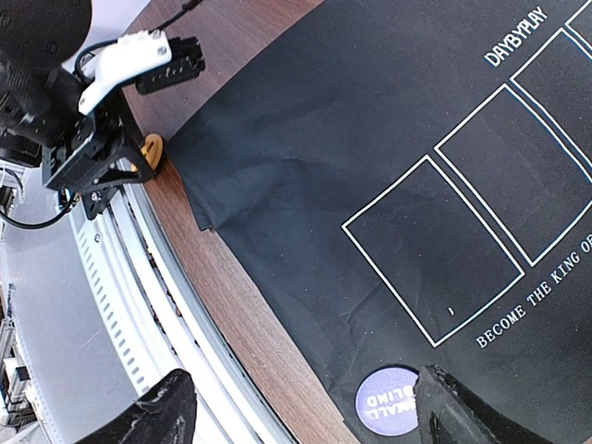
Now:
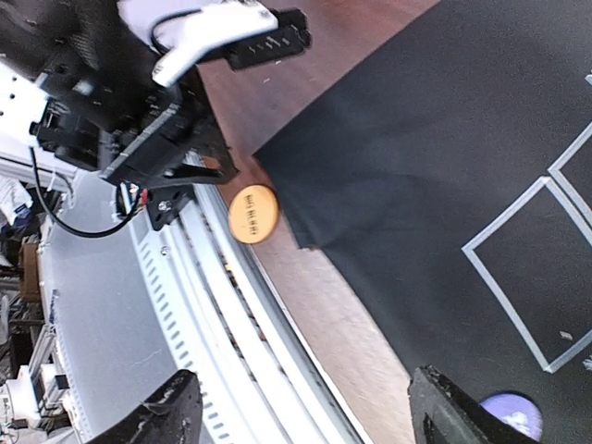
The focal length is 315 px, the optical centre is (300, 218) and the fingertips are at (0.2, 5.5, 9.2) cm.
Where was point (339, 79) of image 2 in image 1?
[238, 70]
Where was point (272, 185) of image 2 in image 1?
[179, 173]
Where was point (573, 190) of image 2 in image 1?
[453, 167]
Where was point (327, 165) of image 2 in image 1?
[222, 153]
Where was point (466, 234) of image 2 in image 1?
[347, 212]
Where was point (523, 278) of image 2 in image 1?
[402, 253]
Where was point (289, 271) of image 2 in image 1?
[196, 251]
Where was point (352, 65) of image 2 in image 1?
[252, 56]
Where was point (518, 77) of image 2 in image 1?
[395, 63]
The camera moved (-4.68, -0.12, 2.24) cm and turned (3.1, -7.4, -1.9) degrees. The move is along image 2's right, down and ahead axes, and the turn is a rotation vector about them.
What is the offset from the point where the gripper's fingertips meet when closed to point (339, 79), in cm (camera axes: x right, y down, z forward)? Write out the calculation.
Same point in image 1: (238, 70)
Lens distortion: too large to triangulate
Estimated depth ≈ 22.6 cm
Right of the camera ≈ 3.0 cm
Down from the camera ≈ -10.8 cm
From the fingertips = (right, down, depth) − fingertips = (3.0, -10.8, 22.6) − (0.2, 5.5, 9.2) = (2.8, -16.3, 13.4) cm
If I closed now, would that point be between the fingertips? no
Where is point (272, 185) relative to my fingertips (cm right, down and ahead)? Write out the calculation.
Same point in image 1: (179, 173)
Lens distortion: too large to triangulate
Estimated depth ≈ 23.6 cm
Right of the camera = (x − centre x) × depth / focal length = (272 − 300) × 23.6 / 315 = -2.1 cm
Down from the camera = (y − centre y) × depth / focal length = (185 − 218) × 23.6 / 315 = -2.5 cm
From the fingertips = (right, down, depth) − fingertips = (-2.1, -2.5, 23.6) − (0.2, 5.5, 9.2) = (-2.3, -8.0, 14.4) cm
If I closed now, would that point be between the fingertips? no
